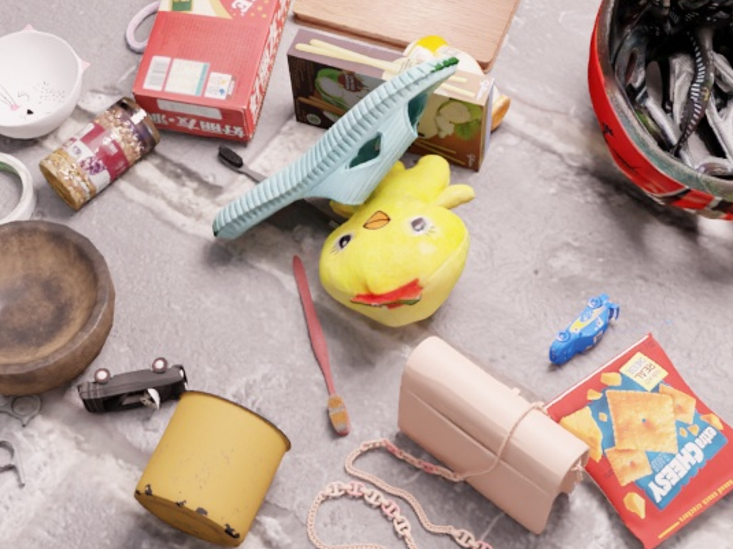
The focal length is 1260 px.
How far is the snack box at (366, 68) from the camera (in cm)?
116.2
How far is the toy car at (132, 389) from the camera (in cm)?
107.9
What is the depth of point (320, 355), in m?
1.097
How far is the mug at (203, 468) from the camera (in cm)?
101.9
